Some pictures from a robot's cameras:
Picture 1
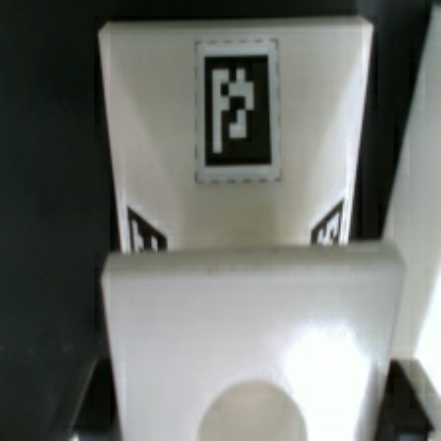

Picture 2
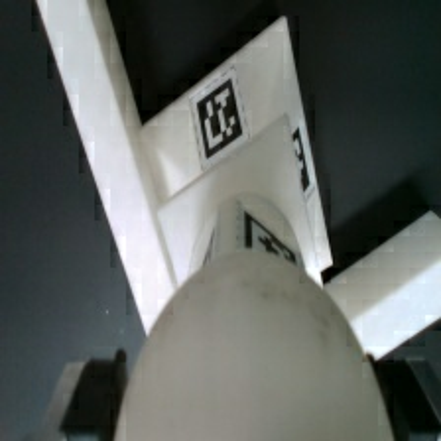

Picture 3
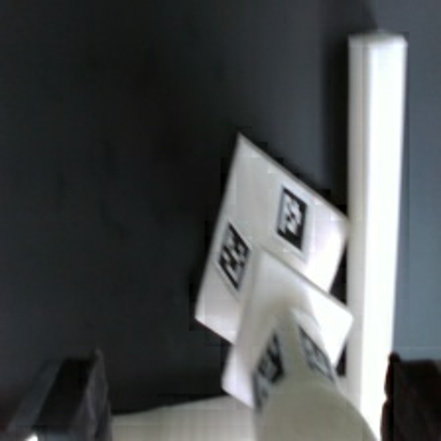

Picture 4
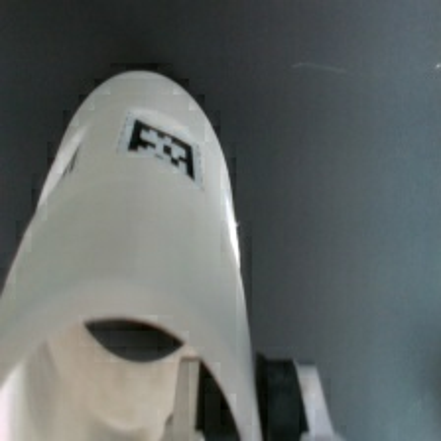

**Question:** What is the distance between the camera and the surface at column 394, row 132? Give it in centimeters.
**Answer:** About 15.9 centimetres.

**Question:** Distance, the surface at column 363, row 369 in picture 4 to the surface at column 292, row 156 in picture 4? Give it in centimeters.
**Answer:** About 8.3 centimetres apart.

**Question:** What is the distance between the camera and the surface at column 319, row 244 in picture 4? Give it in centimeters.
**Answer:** Approximately 16.8 centimetres.

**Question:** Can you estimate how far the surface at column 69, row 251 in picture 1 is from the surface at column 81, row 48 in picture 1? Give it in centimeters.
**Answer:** It comes to 4.7 centimetres.

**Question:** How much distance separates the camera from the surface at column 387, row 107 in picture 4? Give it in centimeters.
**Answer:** 15.7 centimetres, roughly.

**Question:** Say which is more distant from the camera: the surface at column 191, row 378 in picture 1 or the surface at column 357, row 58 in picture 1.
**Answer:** The surface at column 357, row 58 in picture 1.

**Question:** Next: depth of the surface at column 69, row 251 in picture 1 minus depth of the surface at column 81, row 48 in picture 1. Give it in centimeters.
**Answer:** It's 2.0 centimetres farther away.

